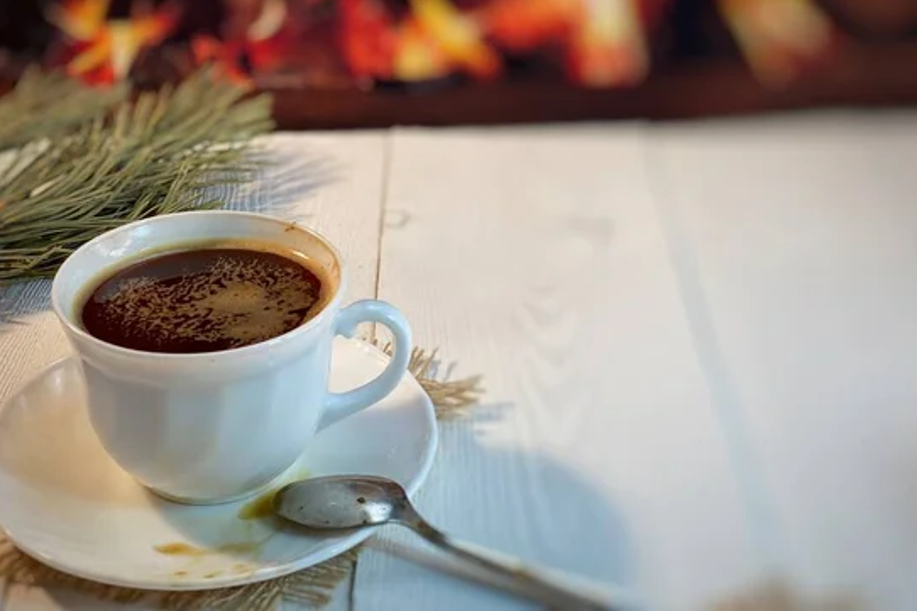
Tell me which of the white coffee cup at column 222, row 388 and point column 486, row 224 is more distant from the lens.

point column 486, row 224

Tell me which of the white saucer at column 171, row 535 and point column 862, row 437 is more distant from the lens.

point column 862, row 437

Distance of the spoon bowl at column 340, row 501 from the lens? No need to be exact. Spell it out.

fifty-two centimetres

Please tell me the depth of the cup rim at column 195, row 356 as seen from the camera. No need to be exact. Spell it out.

forty-nine centimetres

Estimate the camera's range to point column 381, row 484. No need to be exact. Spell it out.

fifty-three centimetres

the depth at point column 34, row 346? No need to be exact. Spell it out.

fifty-nine centimetres

